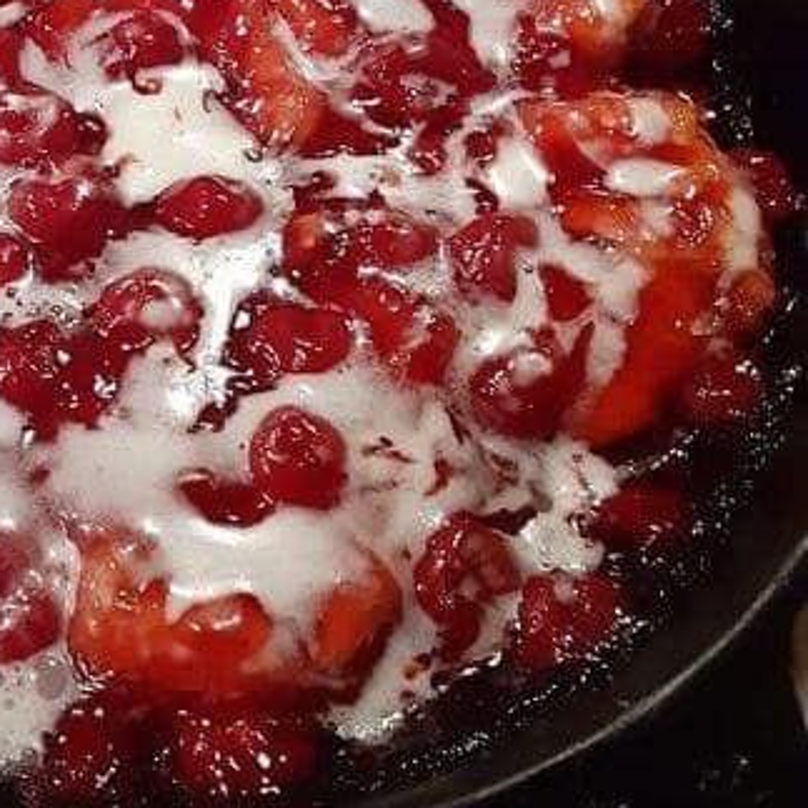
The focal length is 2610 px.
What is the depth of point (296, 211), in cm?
44.0
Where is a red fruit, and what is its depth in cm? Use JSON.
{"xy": [464, 579], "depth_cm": 41.1}
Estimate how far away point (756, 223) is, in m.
0.44
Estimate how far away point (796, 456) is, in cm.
42.1
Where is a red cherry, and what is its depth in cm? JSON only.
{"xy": [241, 754], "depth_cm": 39.8}
